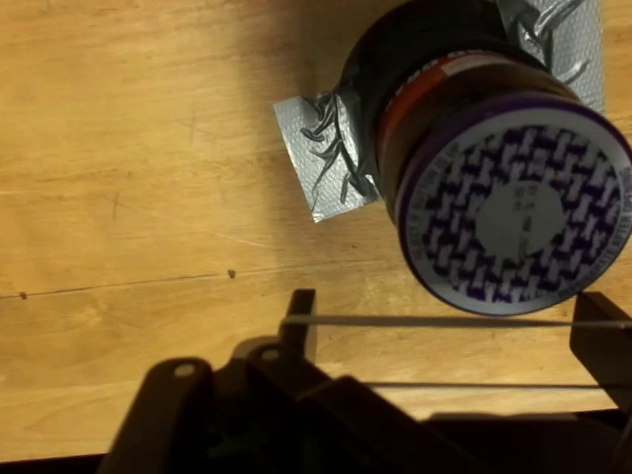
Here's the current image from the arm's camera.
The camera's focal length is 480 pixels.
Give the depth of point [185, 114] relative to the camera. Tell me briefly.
Along the camera's viewing axis, point [185, 114] is 25.6 cm out.
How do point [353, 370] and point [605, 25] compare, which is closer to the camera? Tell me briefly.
The nearer to the camera, of point [353, 370] and point [605, 25], is point [605, 25].
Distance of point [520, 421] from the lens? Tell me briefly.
Point [520, 421] sits 9.1 cm from the camera.
